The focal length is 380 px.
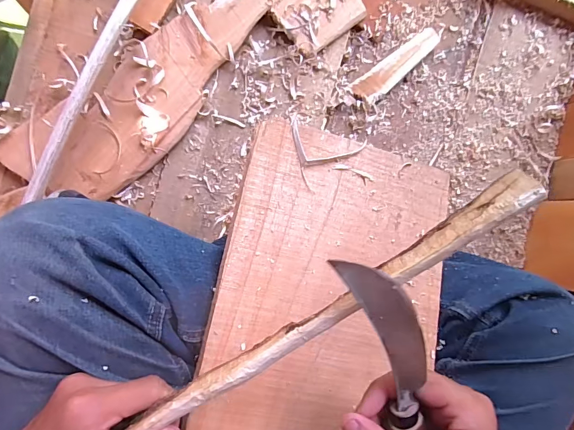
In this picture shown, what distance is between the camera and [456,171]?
52.5 cm

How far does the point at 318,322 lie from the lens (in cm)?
19.9

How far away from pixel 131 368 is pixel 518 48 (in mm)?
623

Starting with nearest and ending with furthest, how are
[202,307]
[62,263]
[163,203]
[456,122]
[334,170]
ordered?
[62,263] → [202,307] → [334,170] → [163,203] → [456,122]

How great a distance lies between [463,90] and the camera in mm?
533

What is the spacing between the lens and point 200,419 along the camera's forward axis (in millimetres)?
269

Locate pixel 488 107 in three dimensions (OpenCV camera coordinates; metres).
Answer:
(0.282, -0.150, 0.534)

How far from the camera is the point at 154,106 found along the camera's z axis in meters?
0.461

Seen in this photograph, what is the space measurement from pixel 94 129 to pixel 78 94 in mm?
56

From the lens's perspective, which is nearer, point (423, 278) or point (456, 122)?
point (423, 278)

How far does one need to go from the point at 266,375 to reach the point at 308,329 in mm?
112

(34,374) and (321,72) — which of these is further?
(321,72)

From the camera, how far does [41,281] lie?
0.246 metres

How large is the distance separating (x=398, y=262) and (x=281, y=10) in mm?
405

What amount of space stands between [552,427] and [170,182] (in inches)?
18.67

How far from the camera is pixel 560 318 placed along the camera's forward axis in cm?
33.9

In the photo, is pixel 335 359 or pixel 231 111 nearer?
pixel 335 359

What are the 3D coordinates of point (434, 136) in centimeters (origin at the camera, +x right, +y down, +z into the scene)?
(20.5, -10.9, 52.8)

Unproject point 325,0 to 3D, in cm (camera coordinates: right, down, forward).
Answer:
(4.8, -26.9, 48.5)

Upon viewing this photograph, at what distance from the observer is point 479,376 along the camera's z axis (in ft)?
1.078

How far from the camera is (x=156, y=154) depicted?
468 mm

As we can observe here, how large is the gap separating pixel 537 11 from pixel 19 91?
69.2 centimetres

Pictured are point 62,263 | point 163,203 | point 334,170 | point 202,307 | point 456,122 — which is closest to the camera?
point 62,263
